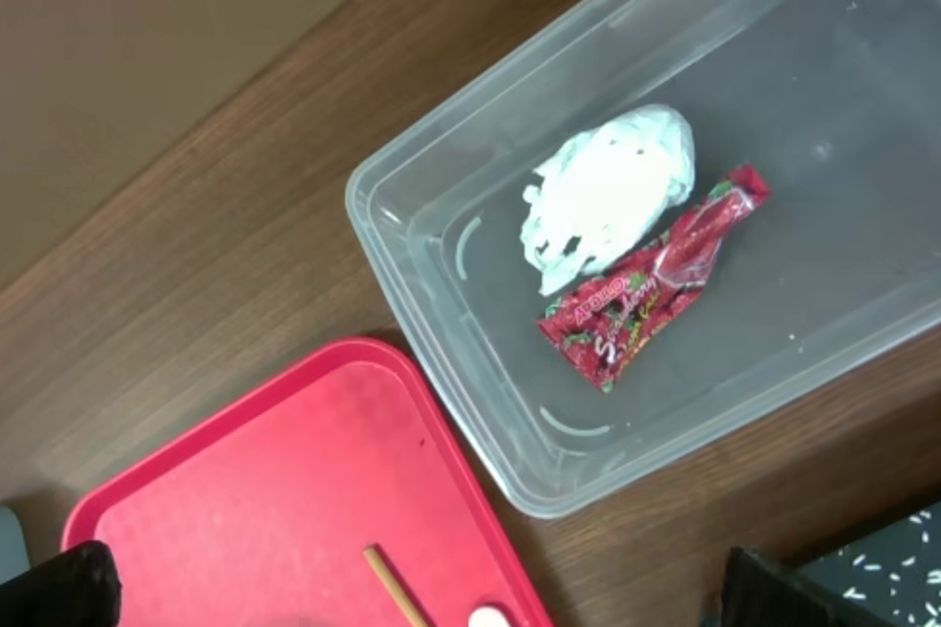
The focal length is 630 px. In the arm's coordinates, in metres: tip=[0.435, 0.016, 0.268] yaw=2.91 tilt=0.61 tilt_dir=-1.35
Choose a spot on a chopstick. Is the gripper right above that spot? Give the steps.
Chopstick: at (373, 556)
Where the gripper would land: (557, 460)
Gap right in the image ≈ -0.111 m
Gap up in the image ≈ -0.062 m
Image right, in the arm's axes = (cos(yaw), sin(yaw)) = (cos(2.91), sin(2.91)) = (-0.973, 0.230)
Image up, in the arm's axes = (-sin(yaw), cos(yaw)) = (-0.230, -0.973)
Move = gap right × image right + gap up × image up = -0.111 × (-0.973, 0.230) + (-0.062) × (-0.230, -0.973) = (0.122, 0.035) m
New position = tip + move = (0.435, 0.016) + (0.122, 0.035) = (0.557, 0.051) m
Distance to move = √(0.122² + 0.035²) = 0.127 m
Lined up (within 0.02 m)? 0.127 ≥ 0.02, so no
